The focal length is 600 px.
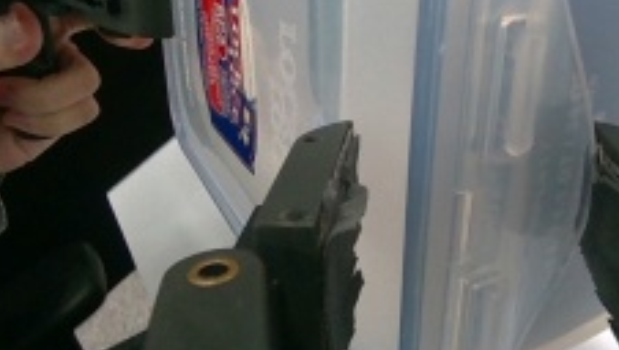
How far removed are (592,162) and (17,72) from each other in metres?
0.281

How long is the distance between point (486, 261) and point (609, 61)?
1.84 inches

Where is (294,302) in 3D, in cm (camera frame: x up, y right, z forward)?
(-1.5, -0.1, 7.3)

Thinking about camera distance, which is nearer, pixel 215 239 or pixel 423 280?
pixel 423 280

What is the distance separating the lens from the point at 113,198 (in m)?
0.577

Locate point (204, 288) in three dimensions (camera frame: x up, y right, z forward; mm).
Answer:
(-12, -11, 67)

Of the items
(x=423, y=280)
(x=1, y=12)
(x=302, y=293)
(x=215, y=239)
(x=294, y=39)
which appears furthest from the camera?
(x=215, y=239)

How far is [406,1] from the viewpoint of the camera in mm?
89

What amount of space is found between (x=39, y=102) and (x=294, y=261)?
0.267 metres

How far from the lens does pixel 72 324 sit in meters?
0.486

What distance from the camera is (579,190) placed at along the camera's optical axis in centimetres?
9.8

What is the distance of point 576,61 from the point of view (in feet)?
0.291

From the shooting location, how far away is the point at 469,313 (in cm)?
10.0

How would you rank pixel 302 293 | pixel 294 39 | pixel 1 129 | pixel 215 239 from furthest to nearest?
pixel 215 239, pixel 1 129, pixel 294 39, pixel 302 293

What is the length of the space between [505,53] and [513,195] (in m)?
0.023

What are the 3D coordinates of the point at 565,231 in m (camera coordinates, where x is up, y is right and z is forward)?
(-0.010, 0.046, 0.103)

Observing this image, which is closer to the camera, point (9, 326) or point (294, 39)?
point (294, 39)

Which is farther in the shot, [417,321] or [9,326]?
[9,326]

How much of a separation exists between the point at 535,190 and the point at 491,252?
0.49 inches

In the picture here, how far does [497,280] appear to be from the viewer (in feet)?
0.323

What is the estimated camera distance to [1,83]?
30.5cm

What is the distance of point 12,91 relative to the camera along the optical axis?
30.4cm

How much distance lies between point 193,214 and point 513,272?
41.3 cm
